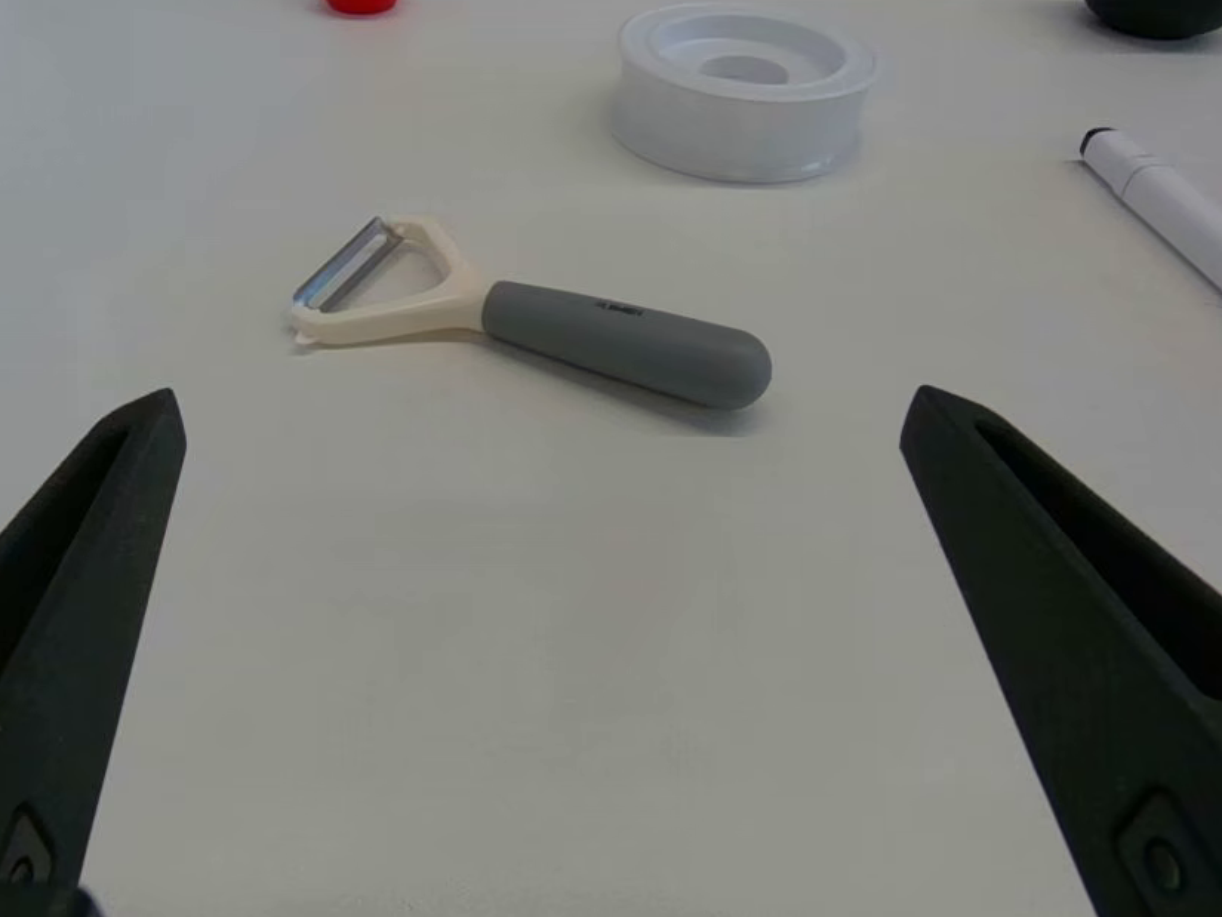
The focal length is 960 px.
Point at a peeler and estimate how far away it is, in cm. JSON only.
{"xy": [696, 362], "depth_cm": 26.4}
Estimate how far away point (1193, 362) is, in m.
0.291
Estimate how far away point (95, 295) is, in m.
0.318
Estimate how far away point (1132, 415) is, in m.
0.272
